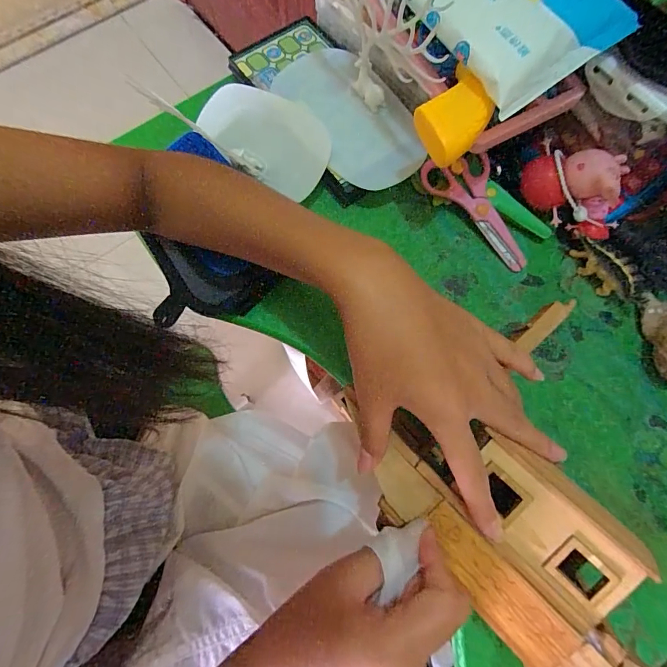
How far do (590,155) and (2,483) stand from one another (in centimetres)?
45.9

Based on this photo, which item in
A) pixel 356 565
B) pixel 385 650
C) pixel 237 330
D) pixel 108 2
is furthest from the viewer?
pixel 108 2

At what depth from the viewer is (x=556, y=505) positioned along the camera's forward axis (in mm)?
230

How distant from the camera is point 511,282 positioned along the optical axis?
0.340m

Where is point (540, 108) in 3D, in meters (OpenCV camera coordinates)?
(0.157, -0.172, 0.282)

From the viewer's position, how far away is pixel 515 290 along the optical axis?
339 mm

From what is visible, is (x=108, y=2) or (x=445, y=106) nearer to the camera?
(x=445, y=106)

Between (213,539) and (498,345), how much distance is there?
1.073 feet

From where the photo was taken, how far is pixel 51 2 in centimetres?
113.7

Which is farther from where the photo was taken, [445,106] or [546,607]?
[445,106]

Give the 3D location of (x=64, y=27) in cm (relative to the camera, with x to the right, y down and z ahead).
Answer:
(-88.1, -101.2, 119.3)

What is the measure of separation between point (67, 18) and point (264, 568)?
5.528 feet

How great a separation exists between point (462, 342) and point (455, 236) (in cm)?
16.8

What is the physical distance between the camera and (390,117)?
345mm

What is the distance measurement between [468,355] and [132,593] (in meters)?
0.332

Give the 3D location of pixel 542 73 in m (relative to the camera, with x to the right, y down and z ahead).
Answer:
(0.139, -0.174, 0.244)

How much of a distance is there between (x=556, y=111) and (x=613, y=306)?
0.168 metres

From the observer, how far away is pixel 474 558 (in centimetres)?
23.6

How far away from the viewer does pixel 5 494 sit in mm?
248

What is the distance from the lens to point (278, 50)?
36.9 cm

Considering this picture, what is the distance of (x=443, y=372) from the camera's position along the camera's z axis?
206mm

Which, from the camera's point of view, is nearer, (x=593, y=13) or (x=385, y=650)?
(x=385, y=650)

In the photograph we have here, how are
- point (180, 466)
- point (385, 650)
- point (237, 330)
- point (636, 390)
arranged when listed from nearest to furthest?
point (385, 650) → point (636, 390) → point (180, 466) → point (237, 330)
